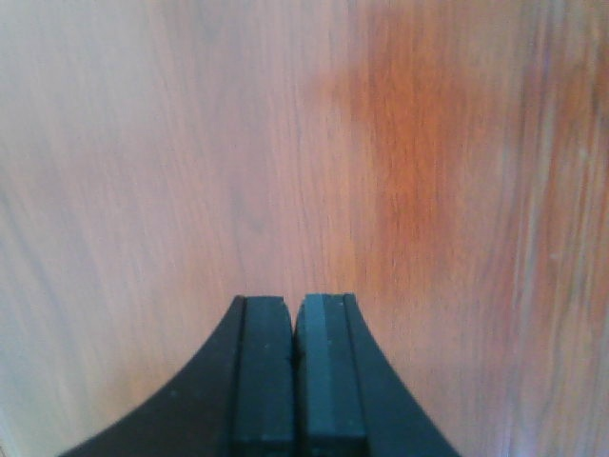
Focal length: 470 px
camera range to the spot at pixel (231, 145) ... 31 cm.
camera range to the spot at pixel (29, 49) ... 30 cm.
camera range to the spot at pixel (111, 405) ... 43 cm.
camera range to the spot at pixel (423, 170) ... 29 cm.
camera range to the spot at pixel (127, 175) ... 33 cm.
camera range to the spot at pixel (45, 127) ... 32 cm.
